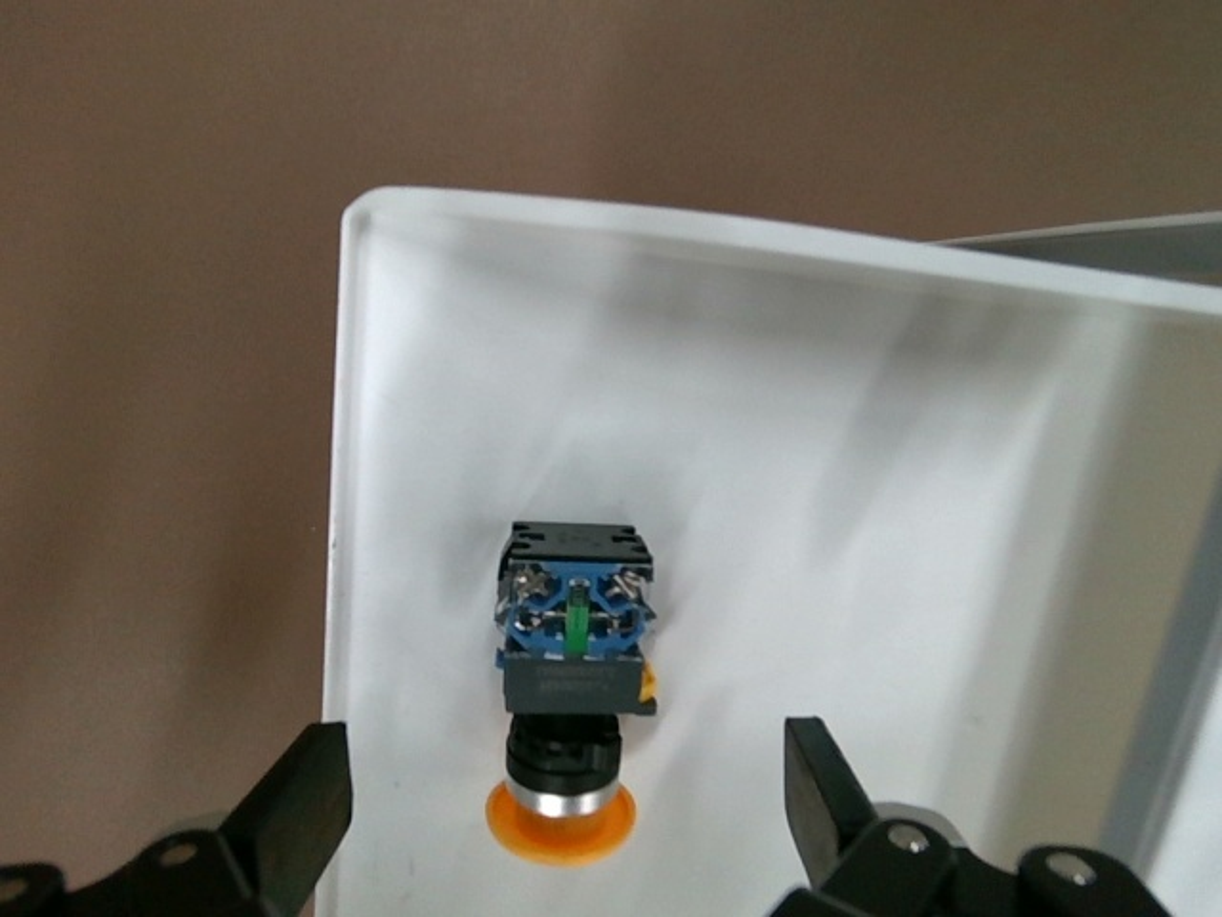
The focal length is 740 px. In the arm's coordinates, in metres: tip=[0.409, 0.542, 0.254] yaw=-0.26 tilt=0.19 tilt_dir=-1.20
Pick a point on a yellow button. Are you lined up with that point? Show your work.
Yellow button: at (573, 707)
Going straight down, the gripper lands at: (561, 680)
Error right in the image ~ 0.002 m
Error up in the image ~ -0.008 m
Image right, in the arm's axes = (cos(yaw), sin(yaw)) = (cos(-0.26), sin(-0.26)) = (0.966, -0.257)
Image up, in the arm's axes = (-sin(yaw), cos(yaw)) = (0.257, 0.966)
Move = error right * image right + error up * image up = 0.002 * (0.966, -0.257) + (-0.008) * (0.257, 0.966) = (0.000, -0.008) m
Target = tip + move = (0.409, 0.542) + (0.000, -0.008) = (0.409, 0.534) m
Distance to move = sqrt(0.000**2 + (-0.008)**2) = 0.008 m
Lined up (within 0.02 m)? 0.008 < 0.02, so yes
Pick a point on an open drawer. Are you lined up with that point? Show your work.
Open drawer: at (802, 478)
Going straight down, the gripper lands at: (561, 680)
Error right in the image ~ 0.067 m
Error up in the image ~ 0.043 m
Image right, in the arm's axes = (cos(yaw), sin(yaw)) = (cos(-0.26), sin(-0.26)) = (0.966, -0.257)
Image up, in the arm's axes = (-sin(yaw), cos(yaw)) = (0.257, 0.966)
Move = error right * image right + error up * image up = 0.067 * (0.966, -0.257) + 0.043 * (0.257, 0.966) = (0.076, 0.024) m
Target = tip + move = (0.409, 0.542) + (0.076, 0.024) = (0.485, 0.566) m
Distance to move = sqrt(0.076**2 + 0.024**2) = 0.080 m
Lined up (within 0.02 m)? 0.080 >= 0.02, so no
